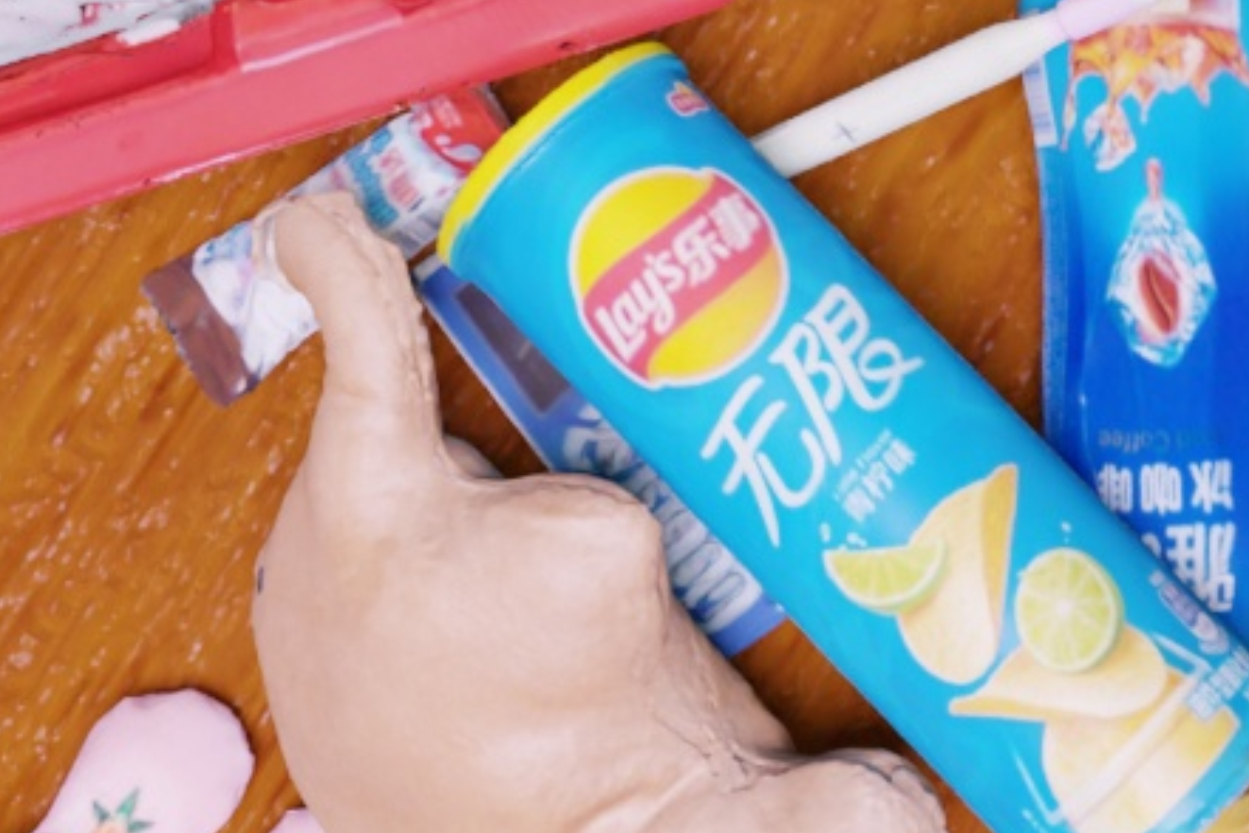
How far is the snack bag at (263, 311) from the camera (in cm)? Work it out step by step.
Edge pixels: (171, 336), (504, 119)
Actual span ~ 9.7 cm
Apparent span = sqrt((504 - 171)**2 + (336 - 119)**2) = 397 px
Focal length ~ 2600 px
Depth = focal length * actual span / apparent span = 2600 * 9.7 / 397 = 63.5 cm
